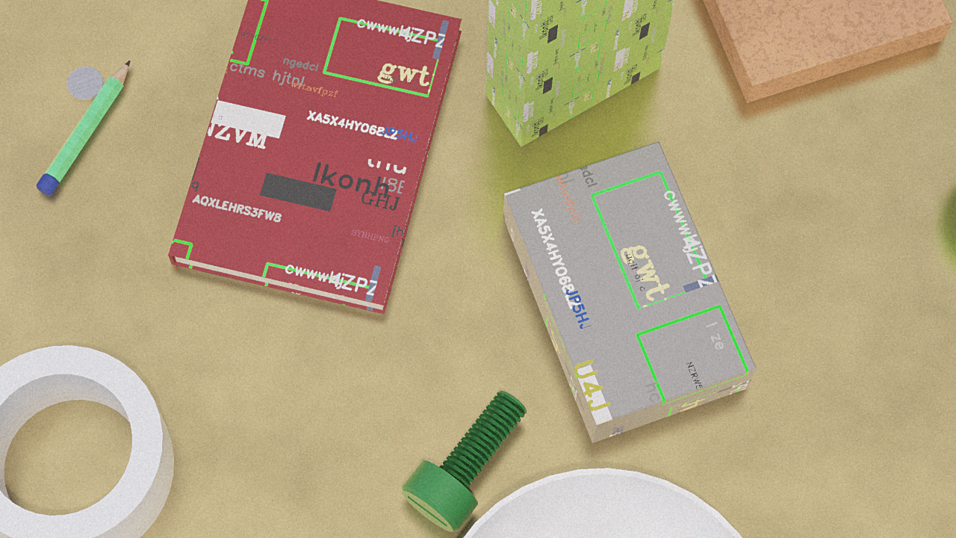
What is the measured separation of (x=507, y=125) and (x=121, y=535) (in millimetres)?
318

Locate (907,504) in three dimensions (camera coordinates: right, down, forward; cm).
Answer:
(23.1, 12.7, 114.4)

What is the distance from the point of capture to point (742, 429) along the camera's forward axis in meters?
1.16

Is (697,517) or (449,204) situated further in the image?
(449,204)

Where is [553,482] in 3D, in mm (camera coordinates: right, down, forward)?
(39, 109, 1086)

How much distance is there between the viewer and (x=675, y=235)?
115.5 cm

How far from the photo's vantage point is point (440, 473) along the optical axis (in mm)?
1109

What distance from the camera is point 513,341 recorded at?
1174 millimetres

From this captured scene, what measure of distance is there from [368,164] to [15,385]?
0.23m

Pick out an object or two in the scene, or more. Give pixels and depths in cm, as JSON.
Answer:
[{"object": "coin", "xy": [84, 83], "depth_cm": 122.2}, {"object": "box", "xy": [627, 291], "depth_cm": 114.4}]

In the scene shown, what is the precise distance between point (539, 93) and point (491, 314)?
0.12 metres

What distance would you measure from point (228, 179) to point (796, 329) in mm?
327

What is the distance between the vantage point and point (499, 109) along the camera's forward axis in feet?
3.98

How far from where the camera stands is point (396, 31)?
122.0 centimetres

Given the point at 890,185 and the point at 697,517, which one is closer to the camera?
the point at 697,517

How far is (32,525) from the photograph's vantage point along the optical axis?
108.7 centimetres

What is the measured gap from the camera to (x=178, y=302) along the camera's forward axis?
117.9 cm
